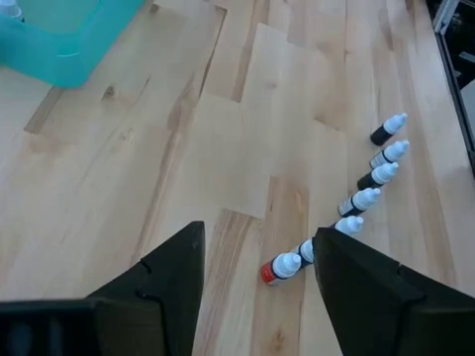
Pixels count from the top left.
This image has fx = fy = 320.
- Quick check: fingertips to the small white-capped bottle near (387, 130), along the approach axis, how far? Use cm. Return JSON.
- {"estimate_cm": 26.5}
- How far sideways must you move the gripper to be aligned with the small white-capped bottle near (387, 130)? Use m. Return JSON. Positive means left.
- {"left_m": -0.164}
